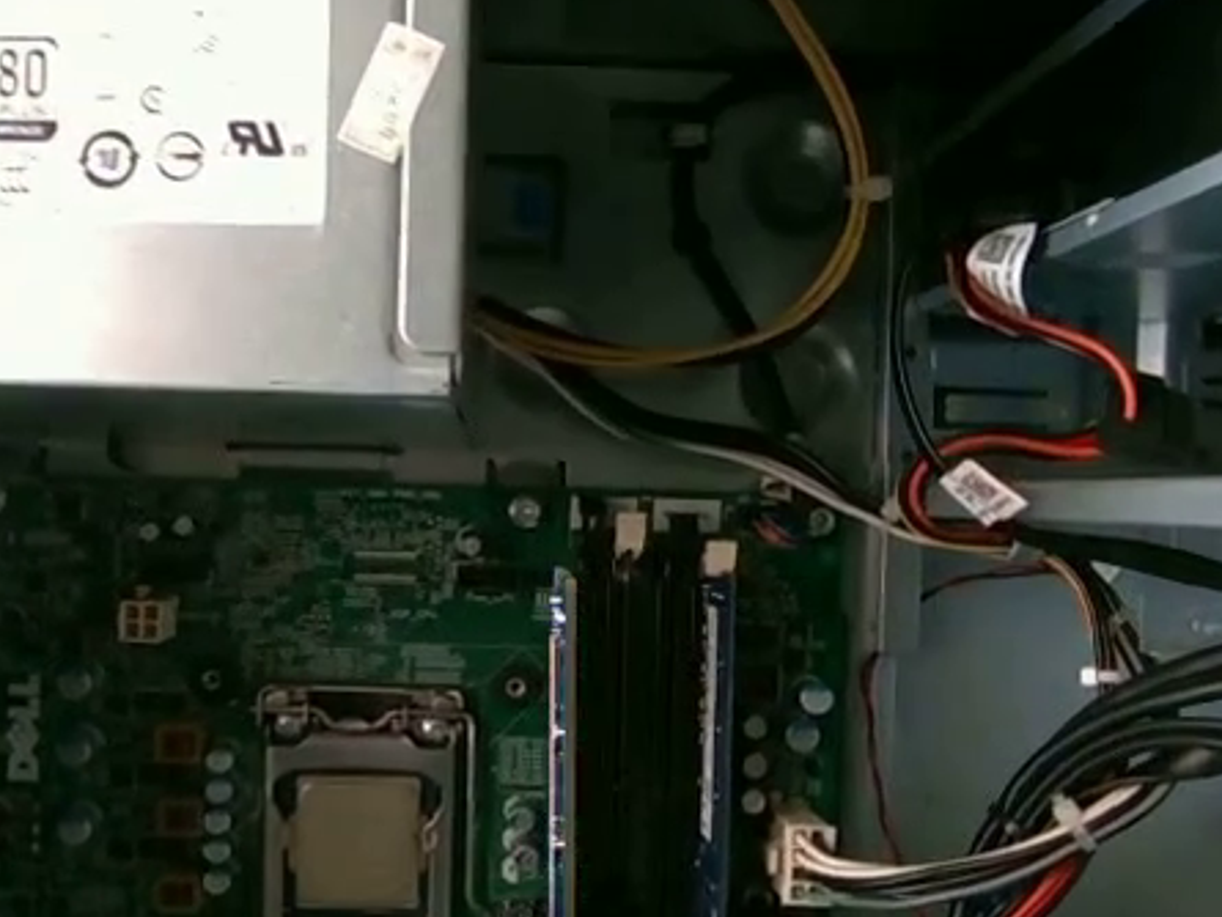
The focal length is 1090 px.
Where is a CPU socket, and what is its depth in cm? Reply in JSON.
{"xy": [363, 822], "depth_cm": 26.2}
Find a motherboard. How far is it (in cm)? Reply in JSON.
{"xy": [215, 764], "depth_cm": 25.9}
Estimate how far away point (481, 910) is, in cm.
26.5
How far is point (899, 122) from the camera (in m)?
0.270
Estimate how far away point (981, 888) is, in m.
0.219
